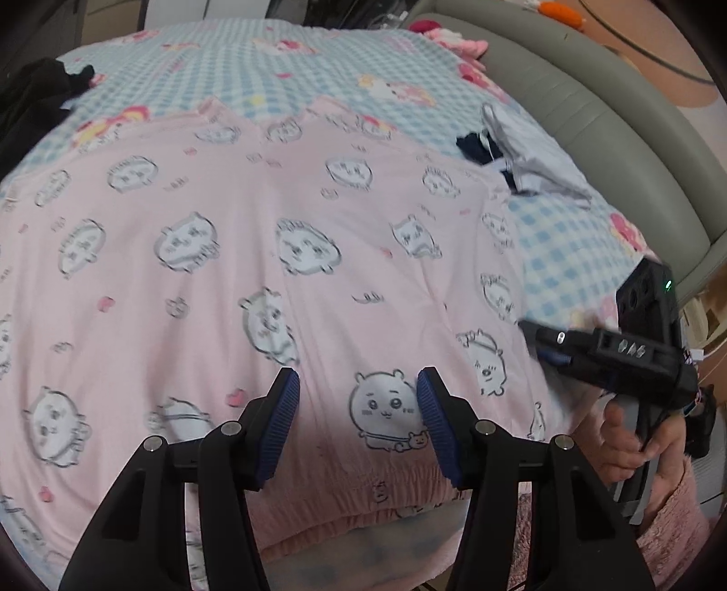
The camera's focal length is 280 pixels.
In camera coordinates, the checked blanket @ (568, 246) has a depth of 259 mm.
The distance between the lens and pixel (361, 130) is 266 mm.
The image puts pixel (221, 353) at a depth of 118 mm.
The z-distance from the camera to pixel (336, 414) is 119 mm.
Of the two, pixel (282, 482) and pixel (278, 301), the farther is pixel (278, 301).
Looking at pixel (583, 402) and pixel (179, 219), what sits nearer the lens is pixel (179, 219).
